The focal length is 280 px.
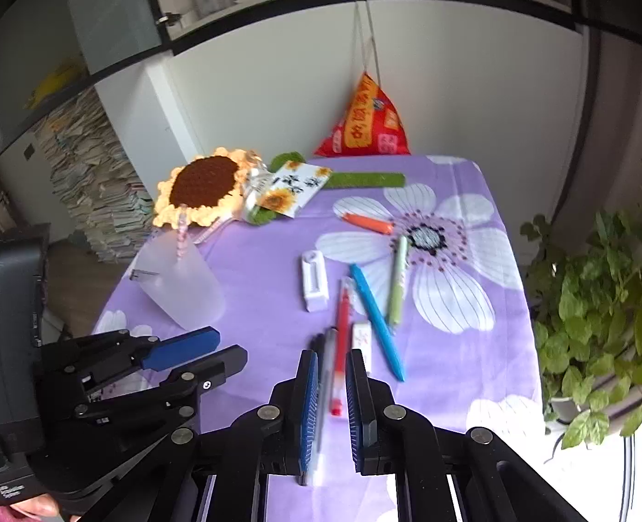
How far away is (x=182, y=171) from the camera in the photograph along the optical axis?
431 mm

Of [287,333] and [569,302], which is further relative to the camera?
[569,302]

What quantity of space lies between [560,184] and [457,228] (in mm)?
609

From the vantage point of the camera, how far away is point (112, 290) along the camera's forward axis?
124.1 centimetres

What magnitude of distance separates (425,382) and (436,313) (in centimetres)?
7.2

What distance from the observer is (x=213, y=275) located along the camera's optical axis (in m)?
0.311

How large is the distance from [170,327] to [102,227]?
133.8 centimetres

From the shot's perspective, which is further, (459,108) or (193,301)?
(459,108)

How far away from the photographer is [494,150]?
590 mm

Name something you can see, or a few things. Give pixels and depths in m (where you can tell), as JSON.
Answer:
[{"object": "red pen", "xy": [342, 338], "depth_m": 0.253}, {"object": "table", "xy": [252, 292], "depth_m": 0.322}, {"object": "clear pen", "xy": [326, 375]}]

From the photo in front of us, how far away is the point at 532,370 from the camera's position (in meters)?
0.190

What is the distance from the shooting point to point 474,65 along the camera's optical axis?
1.481 feet

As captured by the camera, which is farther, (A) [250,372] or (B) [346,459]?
(A) [250,372]

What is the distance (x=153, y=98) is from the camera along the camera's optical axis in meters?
0.567

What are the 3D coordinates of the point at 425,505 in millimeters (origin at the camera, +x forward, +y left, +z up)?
(39, -21, -50)

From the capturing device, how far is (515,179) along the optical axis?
2.063 ft

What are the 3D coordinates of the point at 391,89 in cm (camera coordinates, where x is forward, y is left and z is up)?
(55.1, -15.6, 39.6)

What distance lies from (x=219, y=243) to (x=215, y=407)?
0.240m
